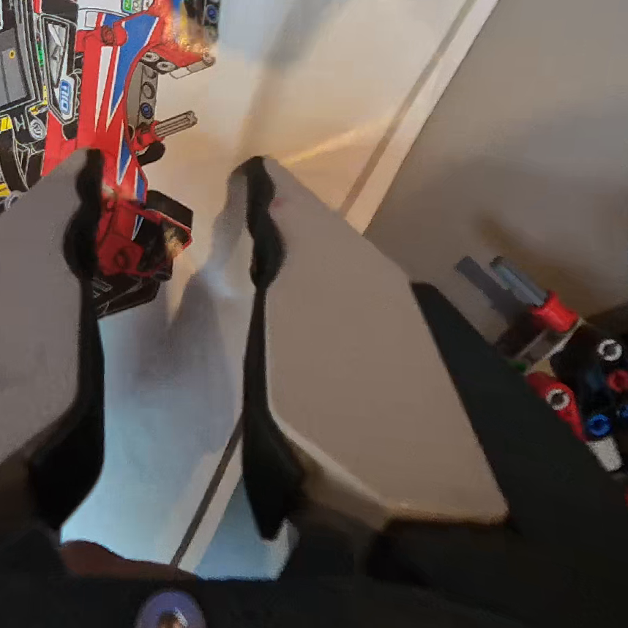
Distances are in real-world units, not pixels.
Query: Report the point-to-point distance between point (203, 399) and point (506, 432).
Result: roughly 92 millimeters
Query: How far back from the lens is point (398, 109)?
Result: roughly 153 millimeters
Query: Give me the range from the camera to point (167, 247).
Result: roughly 144 millimeters
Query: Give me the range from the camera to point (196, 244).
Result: roughly 143 millimeters
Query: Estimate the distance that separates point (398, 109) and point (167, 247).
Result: roughly 69 millimeters
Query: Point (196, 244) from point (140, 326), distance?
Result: roughly 26 millimeters
